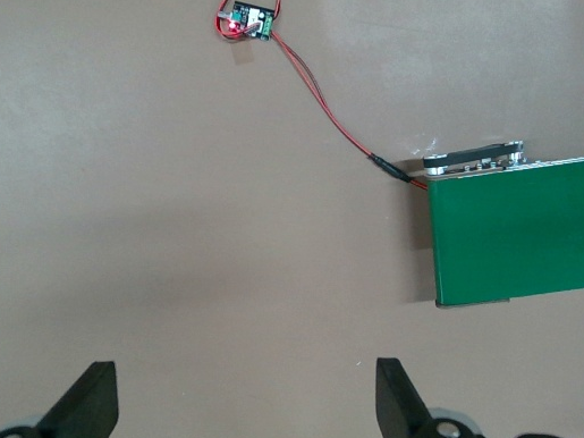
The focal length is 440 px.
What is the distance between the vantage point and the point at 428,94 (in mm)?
535

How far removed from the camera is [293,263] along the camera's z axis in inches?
22.91

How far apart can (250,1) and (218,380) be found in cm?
49.9

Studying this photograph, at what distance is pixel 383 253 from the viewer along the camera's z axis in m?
0.579

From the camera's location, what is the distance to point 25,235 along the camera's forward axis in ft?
1.874

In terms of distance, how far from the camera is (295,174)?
556mm

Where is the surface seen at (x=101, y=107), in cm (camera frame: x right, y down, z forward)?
(-23.8, -14.0, 53.5)

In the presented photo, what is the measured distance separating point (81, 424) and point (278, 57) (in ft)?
1.564

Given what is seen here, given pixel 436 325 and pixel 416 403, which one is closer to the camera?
pixel 416 403

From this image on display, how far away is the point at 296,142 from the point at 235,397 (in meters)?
0.366

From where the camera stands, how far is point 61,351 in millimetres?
608

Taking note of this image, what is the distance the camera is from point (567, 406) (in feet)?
2.063

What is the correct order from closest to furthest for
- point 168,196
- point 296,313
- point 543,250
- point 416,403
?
point 416,403, point 543,250, point 168,196, point 296,313

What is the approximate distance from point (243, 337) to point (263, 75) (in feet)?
1.137

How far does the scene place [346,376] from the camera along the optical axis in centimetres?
61.8

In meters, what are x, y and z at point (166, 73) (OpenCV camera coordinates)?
(-0.154, -0.179, 0.527)

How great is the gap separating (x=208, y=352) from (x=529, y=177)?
1.502 ft

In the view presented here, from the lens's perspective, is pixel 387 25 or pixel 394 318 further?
pixel 394 318

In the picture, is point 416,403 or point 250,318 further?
point 250,318

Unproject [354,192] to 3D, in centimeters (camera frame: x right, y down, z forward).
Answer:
(7.9, -3.4, 56.1)

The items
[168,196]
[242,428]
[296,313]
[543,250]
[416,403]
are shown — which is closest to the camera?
[416,403]

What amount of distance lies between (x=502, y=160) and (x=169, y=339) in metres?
0.483

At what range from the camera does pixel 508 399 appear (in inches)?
24.67
